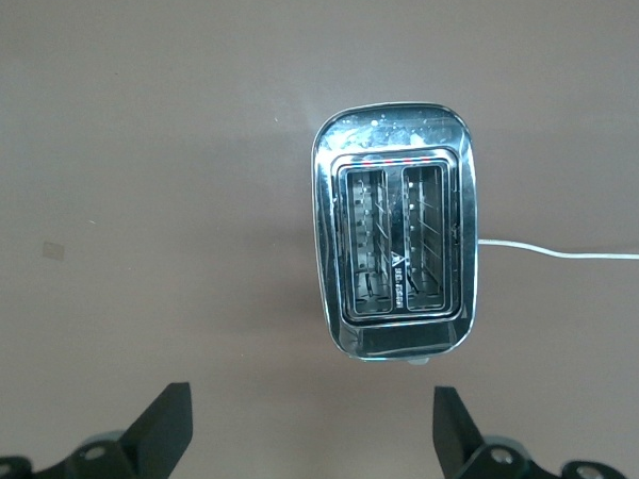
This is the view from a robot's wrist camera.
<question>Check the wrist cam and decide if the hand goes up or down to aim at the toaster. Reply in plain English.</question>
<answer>I'd say up.</answer>
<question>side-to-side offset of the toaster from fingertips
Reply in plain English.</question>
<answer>6.2 centimeters to the right to line up with the toaster.</answer>
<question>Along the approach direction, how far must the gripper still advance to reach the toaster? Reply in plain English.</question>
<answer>Still 23.8 centimeters.</answer>
